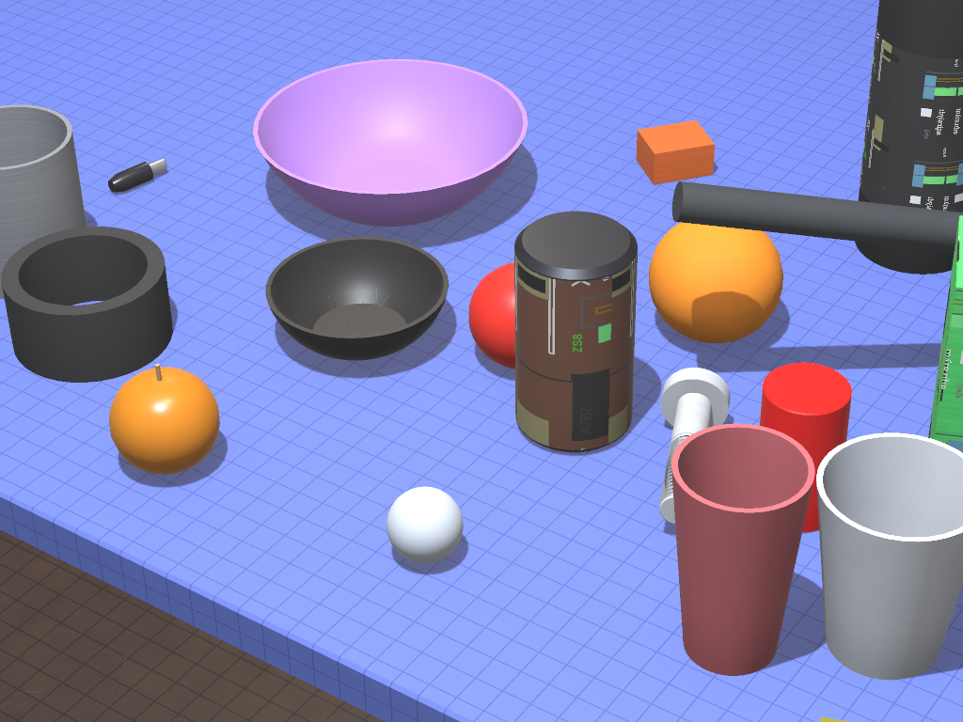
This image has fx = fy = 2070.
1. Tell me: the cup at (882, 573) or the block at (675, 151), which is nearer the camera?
cup
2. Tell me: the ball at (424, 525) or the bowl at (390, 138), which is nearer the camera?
ball
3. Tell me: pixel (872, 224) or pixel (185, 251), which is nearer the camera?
pixel (872, 224)
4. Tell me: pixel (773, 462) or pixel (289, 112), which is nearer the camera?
pixel (773, 462)
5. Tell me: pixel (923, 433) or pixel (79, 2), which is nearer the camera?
pixel (923, 433)
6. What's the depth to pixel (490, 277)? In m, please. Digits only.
1.2
